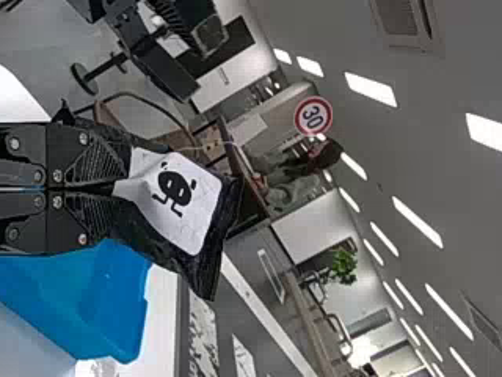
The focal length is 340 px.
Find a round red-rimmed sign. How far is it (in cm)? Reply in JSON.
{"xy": [312, 112], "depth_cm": 391.6}
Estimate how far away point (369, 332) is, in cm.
786.5
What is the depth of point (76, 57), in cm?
322.6
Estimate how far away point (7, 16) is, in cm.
240.5
